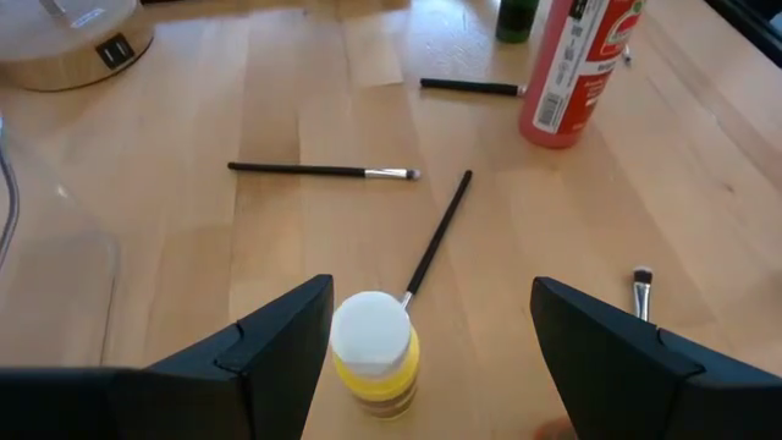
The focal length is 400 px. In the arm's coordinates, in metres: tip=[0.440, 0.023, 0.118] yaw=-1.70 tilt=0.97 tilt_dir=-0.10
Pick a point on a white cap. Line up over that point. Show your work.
White cap: pixel (370, 322)
Spot straight below the gripper: (423, 395)
Offset right in the image ~ -0.018 m
Offset up in the image ~ 0.002 m
Image right, in the arm's axes = (cos(yaw), sin(yaw)) = (cos(-1.70), sin(-1.70)) = (-0.129, -0.992)
Image up, in the arm's axes = (-sin(yaw), cos(yaw)) = (0.992, -0.129)
Move = offset right * image right + offset up * image up = -0.018 * (-0.129, -0.992) + 0.002 * (0.992, -0.129) = (0.004, 0.018) m
Target = tip + move = (0.440, 0.023) + (0.004, 0.018) = (0.444, 0.041) m
Distance to move = sqrt(0.004**2 + 0.018**2) = 0.018 m
Lined up before the move (within 0.02 m)? 0.018 < 0.02, so yes
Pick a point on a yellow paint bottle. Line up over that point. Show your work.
Yellow paint bottle: pixel (375, 350)
Spot straight below the gripper: (423, 395)
Offset right in the image ~ -0.017 m
Offset up in the image ~ -0.008 m (as if seen from straight overhead; perspective puts the point's pixel above the landing spot)
Image right, in the arm's axes = (cos(yaw), sin(yaw)) = (cos(-1.70), sin(-1.70)) = (-0.129, -0.992)
Image up, in the arm's axes = (-sin(yaw), cos(yaw)) = (0.992, -0.129)
Move = offset right * image right + offset up * image up = -0.017 * (-0.129, -0.992) + (-0.008) * (0.992, -0.129) = (-0.006, 0.018) m
Target = tip + move = (0.440, 0.023) + (-0.006, 0.018) = (0.434, 0.041) m
Distance to move = sqrt((-0.006)**2 + 0.018**2) = 0.019 m
Lined up before the move (within 0.02 m)? 0.019 < 0.02, so yes
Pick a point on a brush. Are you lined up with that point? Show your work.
Brush: pixel (642, 274)
Spot straight below the gripper: (423, 395)
Offset right in the image ~ 0.135 m
Offset up in the image ~ 0.066 m
Image right, in the arm's axes = (cos(yaw), sin(yaw)) = (cos(-1.70), sin(-1.70)) = (-0.129, -0.992)
Image up, in the arm's axes = (-sin(yaw), cos(yaw)) = (0.992, -0.129)
Move = offset right * image right + offset up * image up = 0.135 * (-0.129, -0.992) + 0.066 * (0.992, -0.129) = (0.048, -0.142) m
Target = tip + move = (0.440, 0.023) + (0.048, -0.142) = (0.488, -0.119) m
Distance to move = sqrt(0.048**2 + (-0.142)**2) = 0.150 m
Lined up (within 0.02 m)? 0.150 >= 0.02, so no
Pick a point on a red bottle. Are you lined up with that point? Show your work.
Red bottle: pixel (590, 25)
Spot straight below the gripper: (423, 395)
Offset right in the image ~ 0.099 m
Offset up in the image ~ 0.170 m
Image right, in the arm's axes = (cos(yaw), sin(yaw)) = (cos(-1.70), sin(-1.70)) = (-0.129, -0.992)
Image up, in the arm's axes = (-sin(yaw), cos(yaw)) = (0.992, -0.129)
Move = offset right * image right + offset up * image up = 0.099 * (-0.129, -0.992) + 0.170 * (0.992, -0.129) = (0.156, -0.120) m
Target = tip + move = (0.440, 0.023) + (0.156, -0.120) = (0.596, -0.097) m
Distance to move = sqrt(0.156**2 + (-0.120)**2) = 0.197 m
Lined up (within 0.02 m)? 0.197 >= 0.02, so no
